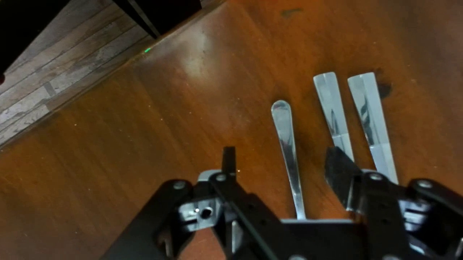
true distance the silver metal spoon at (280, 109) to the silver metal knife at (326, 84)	0.04 m
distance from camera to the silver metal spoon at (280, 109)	0.19 m
